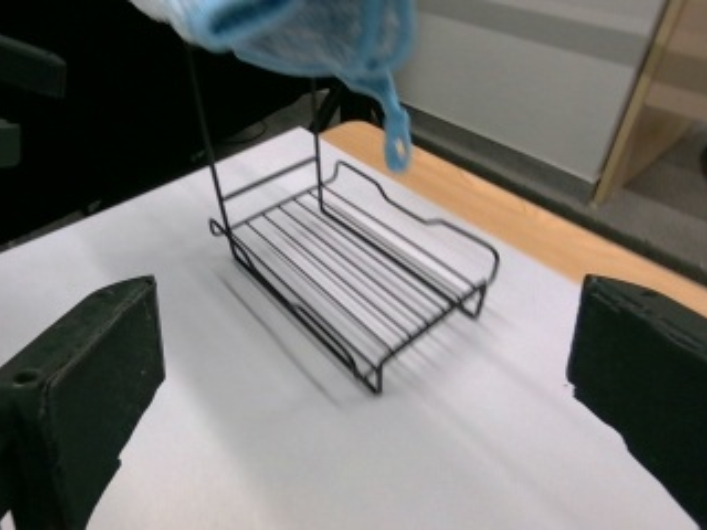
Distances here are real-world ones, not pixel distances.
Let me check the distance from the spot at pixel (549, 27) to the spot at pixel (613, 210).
55.4 cm
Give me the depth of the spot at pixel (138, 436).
31.4 cm
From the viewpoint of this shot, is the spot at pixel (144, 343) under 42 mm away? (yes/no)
no
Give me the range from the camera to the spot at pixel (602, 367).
9.0 cm
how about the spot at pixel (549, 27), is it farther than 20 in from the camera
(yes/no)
yes
